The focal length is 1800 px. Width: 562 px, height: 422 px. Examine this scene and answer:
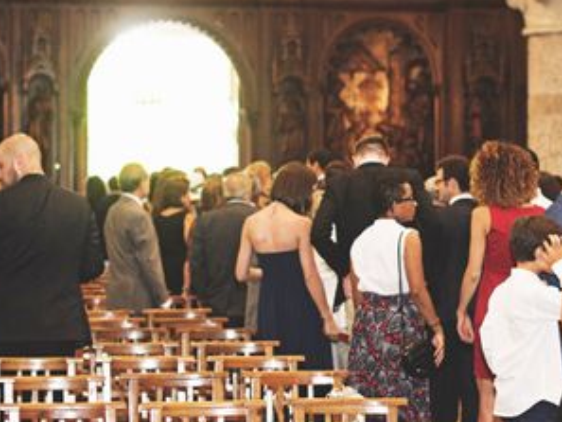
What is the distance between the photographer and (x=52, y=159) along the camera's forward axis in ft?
76.1

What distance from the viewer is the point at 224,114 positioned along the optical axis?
2957 cm

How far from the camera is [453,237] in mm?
10247

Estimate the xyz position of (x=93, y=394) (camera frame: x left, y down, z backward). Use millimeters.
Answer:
(797, 783, -7730)

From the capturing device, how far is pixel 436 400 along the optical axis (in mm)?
10486

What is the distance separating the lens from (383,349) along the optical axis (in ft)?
31.5

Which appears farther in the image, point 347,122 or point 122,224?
point 347,122

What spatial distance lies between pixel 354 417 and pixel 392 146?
1667 cm

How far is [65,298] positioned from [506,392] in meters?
2.53

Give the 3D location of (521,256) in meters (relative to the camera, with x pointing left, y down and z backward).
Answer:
(-1.04, 0.20, -7.76)

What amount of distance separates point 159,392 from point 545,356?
5.53 ft

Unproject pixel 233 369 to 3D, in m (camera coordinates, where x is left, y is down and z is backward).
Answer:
(0.23, 0.78, -8.90)

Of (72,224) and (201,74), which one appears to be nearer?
(72,224)

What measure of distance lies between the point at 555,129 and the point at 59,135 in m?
6.77

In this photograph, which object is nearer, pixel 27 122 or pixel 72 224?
pixel 72 224

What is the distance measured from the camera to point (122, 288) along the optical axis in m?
12.7

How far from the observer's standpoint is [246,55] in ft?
77.5

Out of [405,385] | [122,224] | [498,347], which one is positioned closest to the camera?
[498,347]

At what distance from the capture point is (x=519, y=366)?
7.86 metres

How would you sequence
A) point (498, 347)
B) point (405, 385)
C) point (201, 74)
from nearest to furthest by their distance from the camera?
point (498, 347) < point (405, 385) < point (201, 74)

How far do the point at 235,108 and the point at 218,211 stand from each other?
56.0 feet

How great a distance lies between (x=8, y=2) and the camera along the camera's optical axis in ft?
76.5

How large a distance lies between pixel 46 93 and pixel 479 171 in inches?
585
